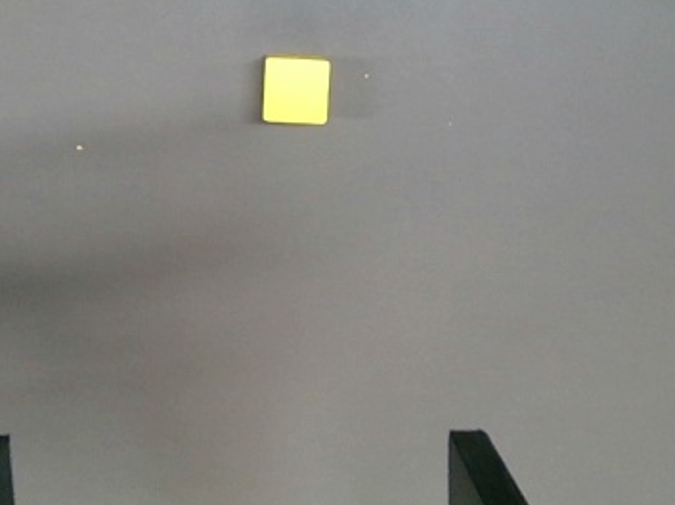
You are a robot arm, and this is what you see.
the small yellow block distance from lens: 56 cm.
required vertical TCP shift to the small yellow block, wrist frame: 9 cm up.
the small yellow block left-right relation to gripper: Right.
